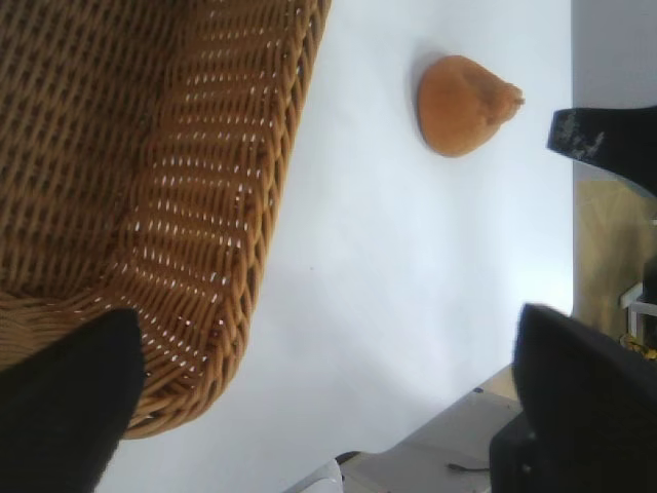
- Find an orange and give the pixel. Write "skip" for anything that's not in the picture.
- [462, 105]
